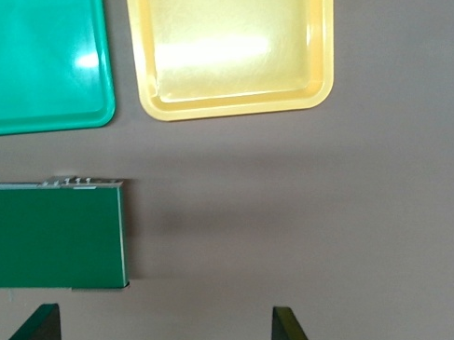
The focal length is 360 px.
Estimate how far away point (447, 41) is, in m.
0.493
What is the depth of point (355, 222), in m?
0.556
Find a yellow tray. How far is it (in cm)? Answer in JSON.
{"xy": [228, 34], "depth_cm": 49.9}
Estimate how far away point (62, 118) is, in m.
0.521
